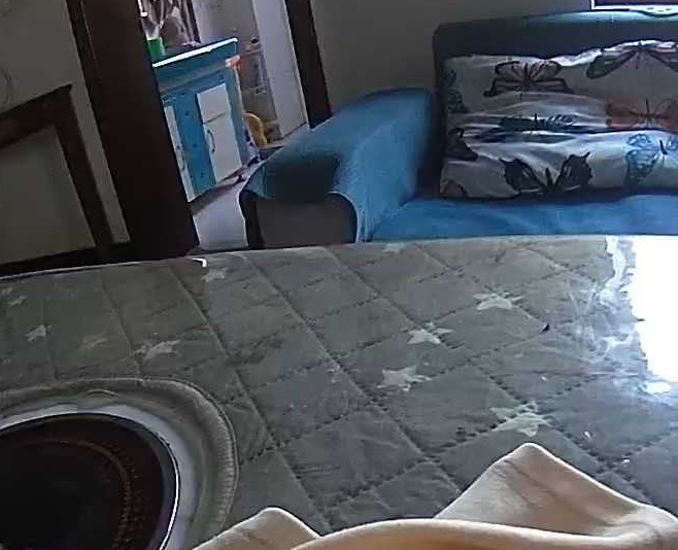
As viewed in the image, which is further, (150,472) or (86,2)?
(86,2)

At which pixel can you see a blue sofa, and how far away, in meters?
(663, 198), 1.505 meters

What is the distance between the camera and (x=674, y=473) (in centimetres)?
26.5

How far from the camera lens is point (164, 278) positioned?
23.83 inches

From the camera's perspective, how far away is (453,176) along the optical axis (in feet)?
5.55

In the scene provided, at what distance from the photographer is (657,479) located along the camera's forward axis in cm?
26.4

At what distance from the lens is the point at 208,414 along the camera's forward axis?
0.39 m

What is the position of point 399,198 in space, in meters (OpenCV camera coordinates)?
(0.126, -0.167, 1.654)

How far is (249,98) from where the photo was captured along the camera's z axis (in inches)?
169.82

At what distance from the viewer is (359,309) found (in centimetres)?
46.4

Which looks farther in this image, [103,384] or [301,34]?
[301,34]

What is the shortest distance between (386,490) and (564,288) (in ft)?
0.63

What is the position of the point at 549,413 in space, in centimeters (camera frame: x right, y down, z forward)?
(9.2, 5.9, 32.1)

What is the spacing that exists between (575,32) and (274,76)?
297.1 centimetres

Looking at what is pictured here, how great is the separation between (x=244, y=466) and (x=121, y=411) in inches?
4.59

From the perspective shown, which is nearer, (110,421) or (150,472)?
(150,472)

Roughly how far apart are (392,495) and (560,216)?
4.149 feet

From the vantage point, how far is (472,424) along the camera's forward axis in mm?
326
